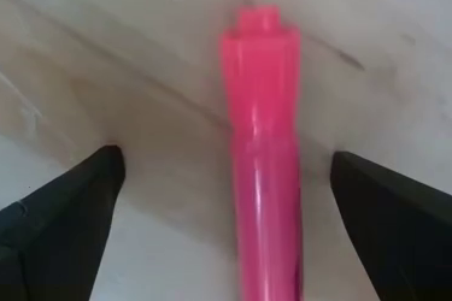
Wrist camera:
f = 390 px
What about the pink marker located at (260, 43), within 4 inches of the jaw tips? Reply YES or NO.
YES
